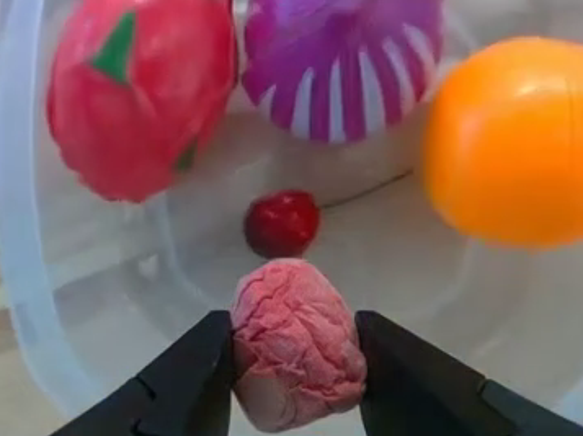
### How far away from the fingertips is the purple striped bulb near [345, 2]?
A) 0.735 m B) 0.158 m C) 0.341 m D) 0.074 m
D) 0.074 m

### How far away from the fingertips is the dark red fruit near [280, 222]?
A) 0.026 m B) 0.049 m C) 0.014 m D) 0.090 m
B) 0.049 m

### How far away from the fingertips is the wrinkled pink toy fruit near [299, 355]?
0.019 m

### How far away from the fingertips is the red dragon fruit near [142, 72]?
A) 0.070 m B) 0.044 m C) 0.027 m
A) 0.070 m

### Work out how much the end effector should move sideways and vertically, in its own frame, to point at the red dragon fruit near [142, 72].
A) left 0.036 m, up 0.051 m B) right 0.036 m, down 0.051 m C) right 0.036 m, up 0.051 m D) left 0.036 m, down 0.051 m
A) left 0.036 m, up 0.051 m

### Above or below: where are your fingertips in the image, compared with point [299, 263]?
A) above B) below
B) below

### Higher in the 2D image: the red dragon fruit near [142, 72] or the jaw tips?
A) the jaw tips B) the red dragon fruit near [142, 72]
B) the red dragon fruit near [142, 72]

